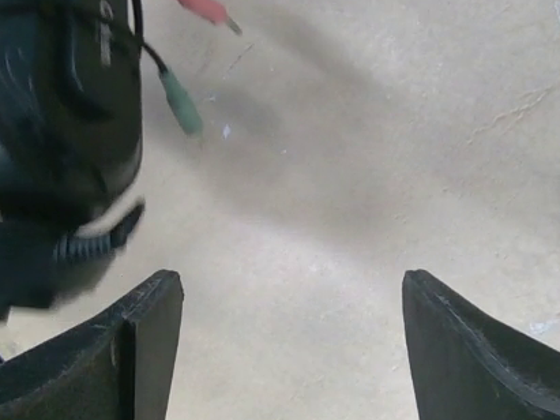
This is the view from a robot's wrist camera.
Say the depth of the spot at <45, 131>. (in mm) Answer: Approximately 164 millimetres.
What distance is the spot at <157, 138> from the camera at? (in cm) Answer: Looks like 35.6 centimetres.
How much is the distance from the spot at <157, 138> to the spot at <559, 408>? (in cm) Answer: That's roughly 31.7 centimetres.
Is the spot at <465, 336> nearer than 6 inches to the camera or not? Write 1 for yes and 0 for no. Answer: 1
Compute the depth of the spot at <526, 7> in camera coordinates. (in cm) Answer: Around 25.6 centimetres.
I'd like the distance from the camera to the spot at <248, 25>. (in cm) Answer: About 32.4 centimetres.
